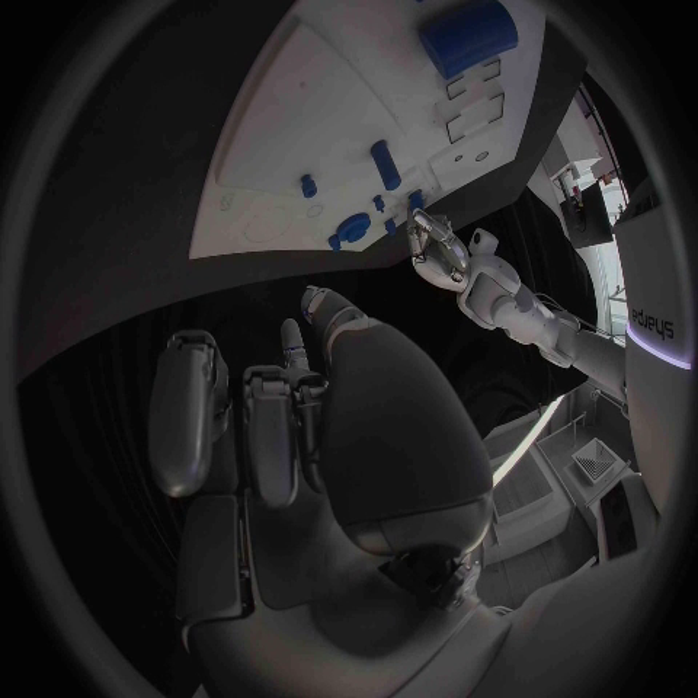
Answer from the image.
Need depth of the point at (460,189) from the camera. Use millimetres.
315 millimetres.

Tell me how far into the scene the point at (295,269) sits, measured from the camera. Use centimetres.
40.5 centimetres.

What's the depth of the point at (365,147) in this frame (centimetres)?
14.0 centimetres.

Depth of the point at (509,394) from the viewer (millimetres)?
997 millimetres.

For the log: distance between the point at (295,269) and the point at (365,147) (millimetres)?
293 millimetres.

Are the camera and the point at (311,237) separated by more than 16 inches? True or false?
False.

